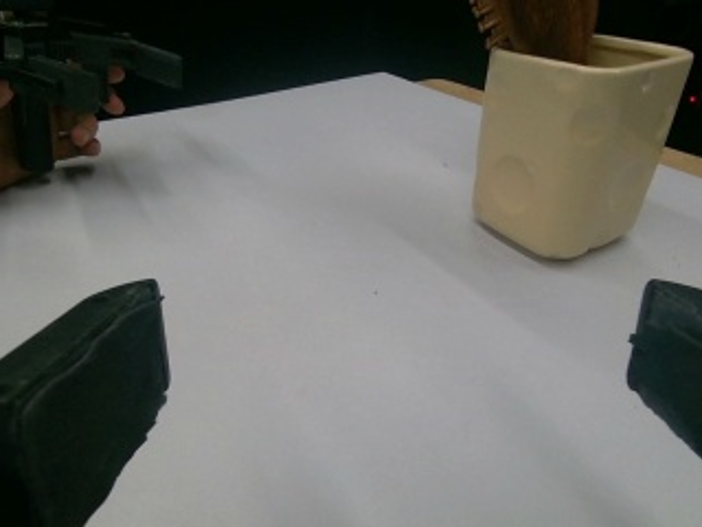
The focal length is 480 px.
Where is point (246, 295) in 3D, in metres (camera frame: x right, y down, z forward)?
(-0.057, 0.018, 0.264)

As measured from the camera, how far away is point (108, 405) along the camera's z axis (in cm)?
7.0

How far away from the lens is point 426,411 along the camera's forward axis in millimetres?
196

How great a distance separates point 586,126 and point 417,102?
34.8cm

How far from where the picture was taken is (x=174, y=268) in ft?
0.943

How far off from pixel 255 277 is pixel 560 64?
7.60 inches

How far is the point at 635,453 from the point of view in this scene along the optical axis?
0.578 feet

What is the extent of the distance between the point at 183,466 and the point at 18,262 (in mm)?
201

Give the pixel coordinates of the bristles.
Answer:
(490, 20)

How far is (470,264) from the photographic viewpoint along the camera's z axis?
28.2 centimetres

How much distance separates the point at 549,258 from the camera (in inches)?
10.76

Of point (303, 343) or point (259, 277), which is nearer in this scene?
point (303, 343)

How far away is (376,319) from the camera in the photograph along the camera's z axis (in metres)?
0.244

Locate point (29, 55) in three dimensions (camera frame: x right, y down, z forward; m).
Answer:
(-0.207, -0.134, 0.307)

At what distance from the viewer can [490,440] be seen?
183 mm

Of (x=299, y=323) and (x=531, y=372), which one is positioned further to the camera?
(x=299, y=323)

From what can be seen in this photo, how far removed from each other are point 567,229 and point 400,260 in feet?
0.310

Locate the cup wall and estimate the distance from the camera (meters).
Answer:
(573, 141), 0.232 meters

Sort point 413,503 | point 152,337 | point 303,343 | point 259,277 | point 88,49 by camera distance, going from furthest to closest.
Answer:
point 88,49
point 259,277
point 303,343
point 413,503
point 152,337
